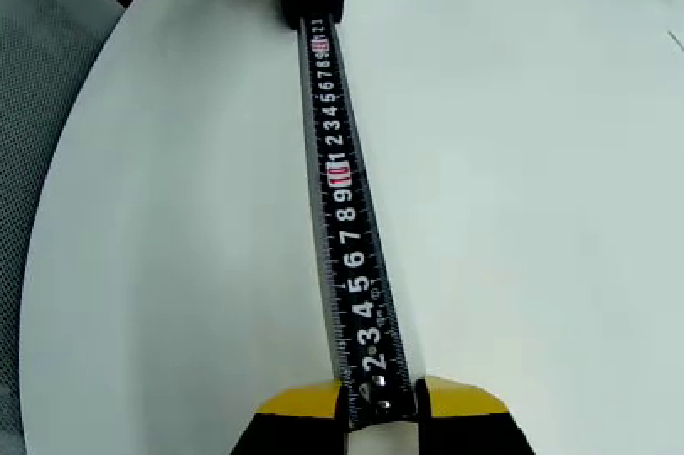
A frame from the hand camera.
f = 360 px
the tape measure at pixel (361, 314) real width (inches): 0.9
